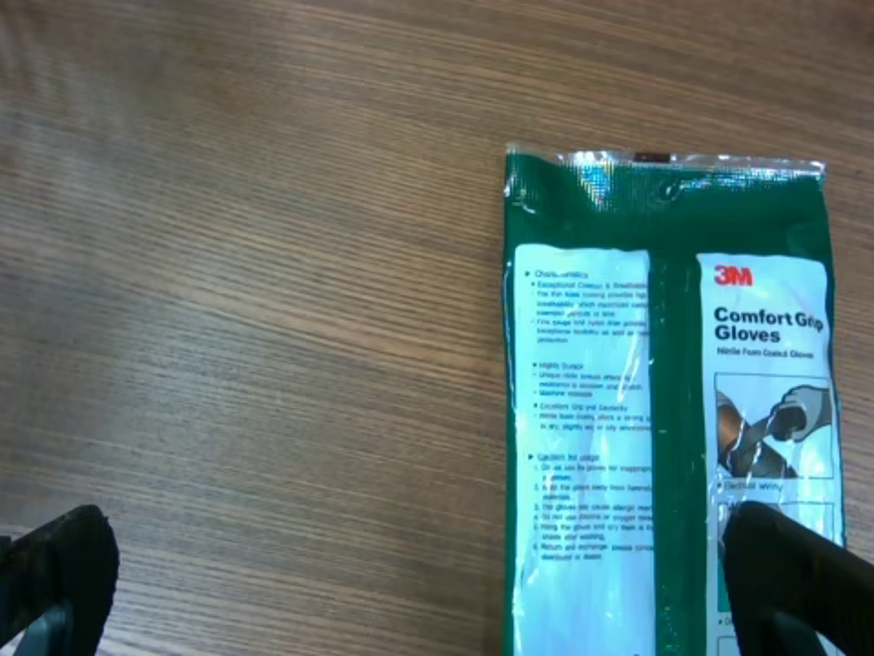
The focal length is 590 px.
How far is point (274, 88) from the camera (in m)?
0.24
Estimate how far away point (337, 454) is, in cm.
22.8
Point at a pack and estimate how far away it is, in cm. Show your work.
Position in the image: (670, 276)
Opposite edges: (509, 401), (837, 399)
Span in the image = √((837 - 509)² + (401 - 399)²) = 328 px
Physical span ≈ 12.9 cm
Depth = focal length × physical span / span in the image = 590 × 12.9 / 328 = 23.2 cm
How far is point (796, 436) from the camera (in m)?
0.23
